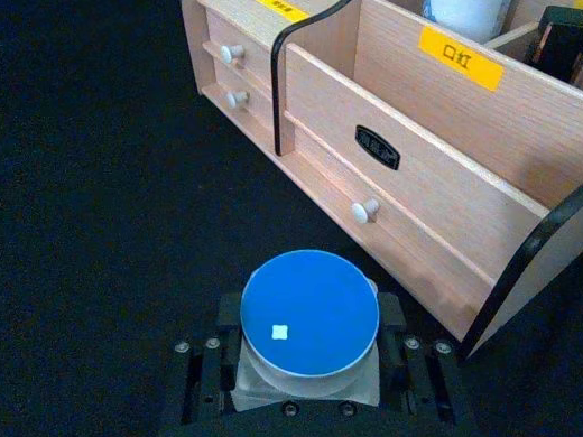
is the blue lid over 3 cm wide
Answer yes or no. yes
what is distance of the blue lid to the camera roughly 14.4 cm
